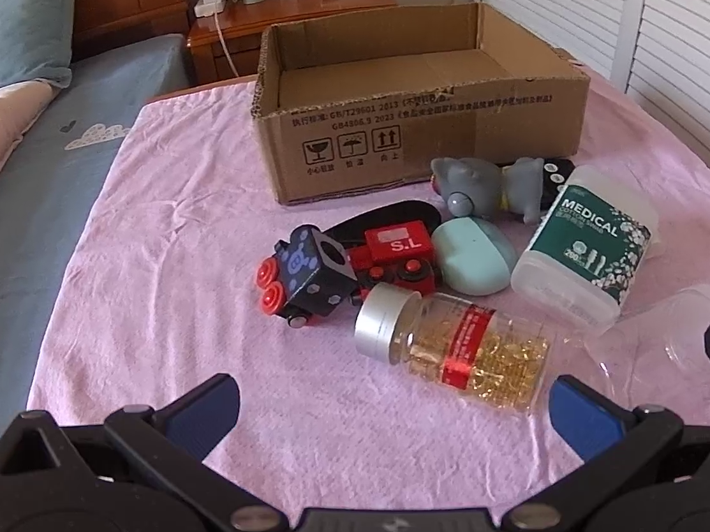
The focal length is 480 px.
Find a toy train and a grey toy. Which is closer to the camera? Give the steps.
Toy train: pixel (310, 273), depth ~ 23.7 cm
Grey toy: pixel (473, 187), depth ~ 29.2 cm
Depths: 23.7 < 29.2
Closer to the camera: toy train
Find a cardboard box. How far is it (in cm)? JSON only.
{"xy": [349, 112], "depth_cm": 30.3}
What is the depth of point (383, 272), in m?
0.26
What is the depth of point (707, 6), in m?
0.47
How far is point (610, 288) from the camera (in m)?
0.23
